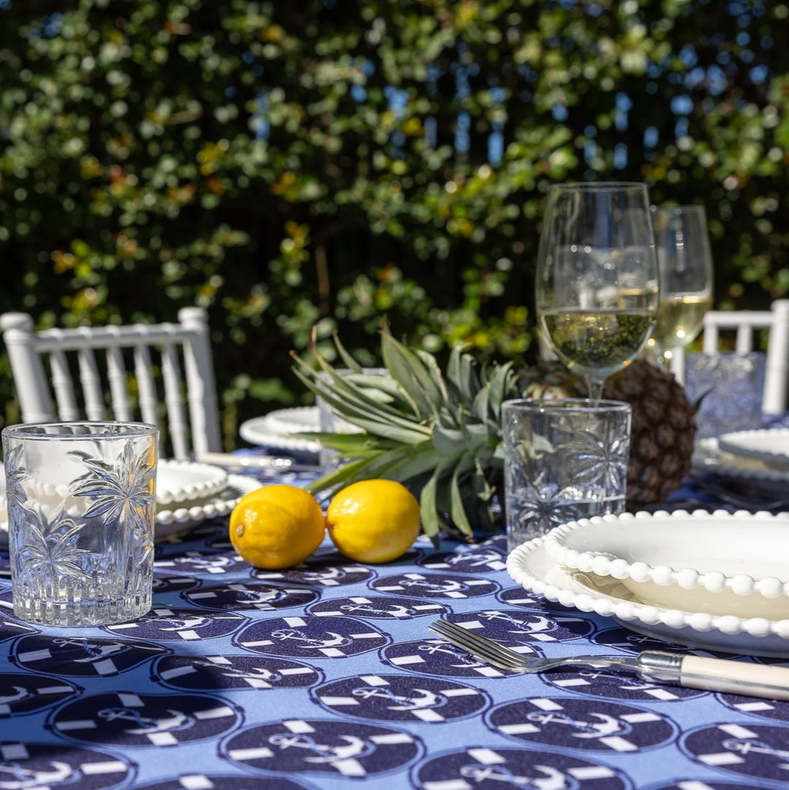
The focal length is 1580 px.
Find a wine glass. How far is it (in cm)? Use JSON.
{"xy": [596, 276], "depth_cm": 117.6}
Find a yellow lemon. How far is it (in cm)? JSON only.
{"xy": [373, 520], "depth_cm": 110.1}
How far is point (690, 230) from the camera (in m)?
1.486
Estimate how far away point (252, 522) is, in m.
1.075
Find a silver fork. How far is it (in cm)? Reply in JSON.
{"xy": [514, 657], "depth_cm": 89.6}
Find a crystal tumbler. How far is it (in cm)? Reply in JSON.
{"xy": [563, 463], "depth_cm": 110.6}
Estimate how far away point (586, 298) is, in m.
1.182
